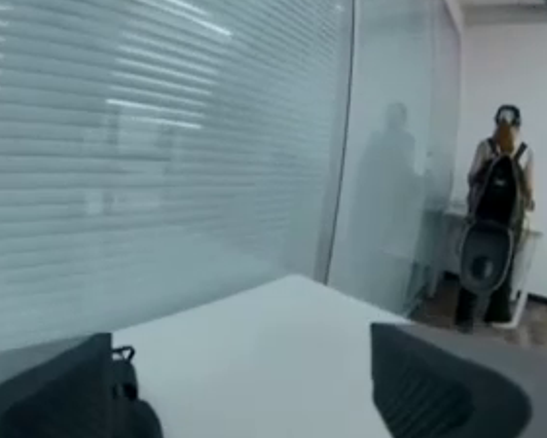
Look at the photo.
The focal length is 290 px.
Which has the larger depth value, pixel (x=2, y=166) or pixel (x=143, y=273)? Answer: pixel (x=143, y=273)
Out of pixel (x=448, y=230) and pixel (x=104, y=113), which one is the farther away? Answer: pixel (x=448, y=230)
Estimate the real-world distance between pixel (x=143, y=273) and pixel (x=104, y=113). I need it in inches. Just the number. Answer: 11.1
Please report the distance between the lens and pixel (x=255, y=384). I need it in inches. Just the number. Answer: 16.8
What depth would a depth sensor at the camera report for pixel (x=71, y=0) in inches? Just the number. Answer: 11.3
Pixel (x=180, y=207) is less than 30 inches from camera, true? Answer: yes
